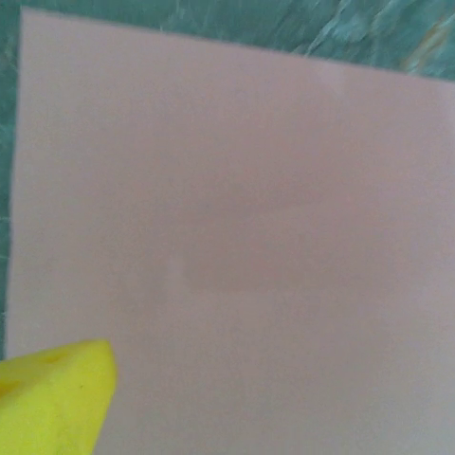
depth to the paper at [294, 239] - 12.2 cm
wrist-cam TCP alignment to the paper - right by 0.1 cm / up by 1.6 cm
